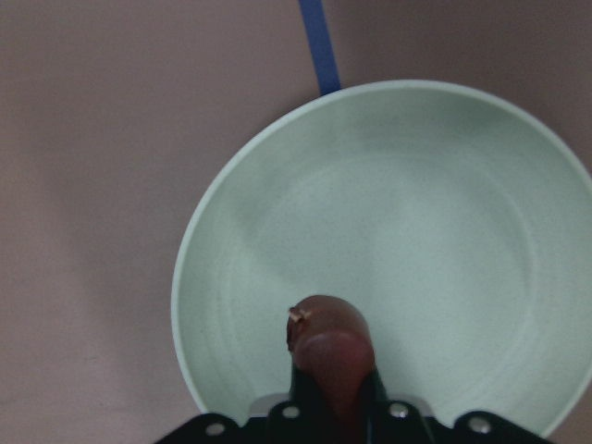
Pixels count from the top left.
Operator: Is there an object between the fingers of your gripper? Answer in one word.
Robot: Yes
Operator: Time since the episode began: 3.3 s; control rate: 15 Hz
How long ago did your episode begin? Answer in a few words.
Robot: 3.3 seconds ago
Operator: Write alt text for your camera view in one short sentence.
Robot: A dark reddish-brown rounded object at a black gripper, seen above a pale green round dish.
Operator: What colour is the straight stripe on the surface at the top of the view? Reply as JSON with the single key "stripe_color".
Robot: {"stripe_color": "blue"}
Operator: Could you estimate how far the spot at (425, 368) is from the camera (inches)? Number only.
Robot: 8.7
